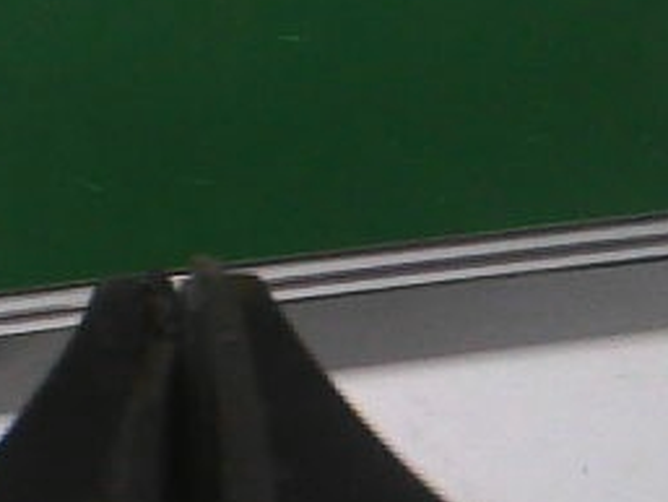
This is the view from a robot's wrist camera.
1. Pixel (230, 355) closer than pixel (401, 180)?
Yes.
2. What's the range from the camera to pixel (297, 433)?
Its depth is about 8.9 cm.
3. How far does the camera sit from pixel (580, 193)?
The depth is 37.7 cm.
